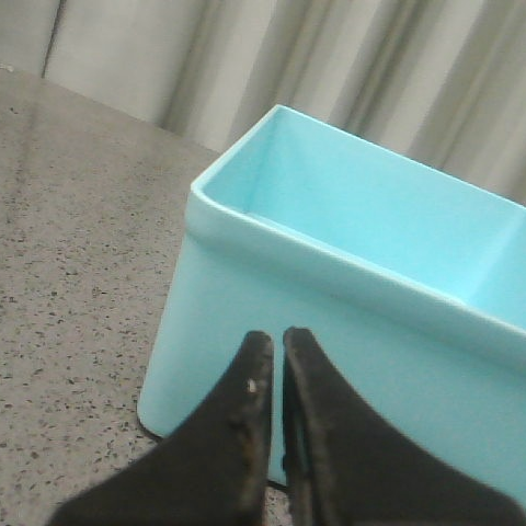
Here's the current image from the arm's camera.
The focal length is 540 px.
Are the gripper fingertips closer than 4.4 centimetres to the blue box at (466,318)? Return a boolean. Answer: false
